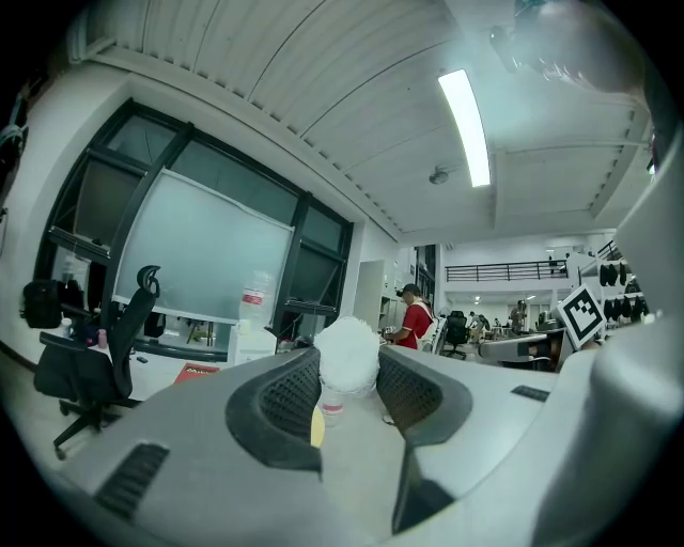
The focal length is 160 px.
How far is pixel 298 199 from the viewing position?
2.090 meters

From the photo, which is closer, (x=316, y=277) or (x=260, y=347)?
(x=260, y=347)

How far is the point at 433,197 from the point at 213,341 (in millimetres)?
3348

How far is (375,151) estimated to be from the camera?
157.6 centimetres

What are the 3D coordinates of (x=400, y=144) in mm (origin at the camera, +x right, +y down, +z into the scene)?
(603, -1362, 1420)

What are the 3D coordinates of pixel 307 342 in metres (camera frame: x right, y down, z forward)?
(-0.517, 1.002, 2.136)

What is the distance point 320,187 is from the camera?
1940 mm

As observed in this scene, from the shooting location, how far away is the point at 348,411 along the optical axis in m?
1.406

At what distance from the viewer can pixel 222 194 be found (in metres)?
1.310

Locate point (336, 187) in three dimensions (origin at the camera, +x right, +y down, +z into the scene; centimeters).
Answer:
(-10.6, -113.0, 202.5)

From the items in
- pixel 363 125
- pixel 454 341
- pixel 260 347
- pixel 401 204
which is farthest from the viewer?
pixel 454 341

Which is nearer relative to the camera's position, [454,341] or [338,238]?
[338,238]

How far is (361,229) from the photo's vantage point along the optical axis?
8.321 feet

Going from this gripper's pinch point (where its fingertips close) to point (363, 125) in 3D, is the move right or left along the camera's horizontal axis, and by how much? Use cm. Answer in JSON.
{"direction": "right", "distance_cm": 19.1}

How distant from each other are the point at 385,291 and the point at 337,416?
1.507m

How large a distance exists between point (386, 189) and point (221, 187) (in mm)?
2114

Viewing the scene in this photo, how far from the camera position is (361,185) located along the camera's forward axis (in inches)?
85.98

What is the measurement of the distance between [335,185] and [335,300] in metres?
1.628

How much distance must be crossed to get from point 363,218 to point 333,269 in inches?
37.74

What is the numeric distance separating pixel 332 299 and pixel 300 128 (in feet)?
7.380

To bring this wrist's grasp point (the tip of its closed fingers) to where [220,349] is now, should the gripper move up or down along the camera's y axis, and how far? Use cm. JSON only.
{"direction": "down", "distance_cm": 78.0}

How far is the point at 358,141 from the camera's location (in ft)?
4.876

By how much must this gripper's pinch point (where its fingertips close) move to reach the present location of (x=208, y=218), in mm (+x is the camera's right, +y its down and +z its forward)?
(-1301, -562, 1132)

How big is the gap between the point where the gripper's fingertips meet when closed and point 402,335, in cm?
152.2

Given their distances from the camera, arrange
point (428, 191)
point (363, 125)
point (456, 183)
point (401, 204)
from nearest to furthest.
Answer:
point (363, 125) < point (456, 183) < point (428, 191) < point (401, 204)

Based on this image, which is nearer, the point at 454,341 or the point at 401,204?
the point at 401,204

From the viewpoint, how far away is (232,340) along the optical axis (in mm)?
1008
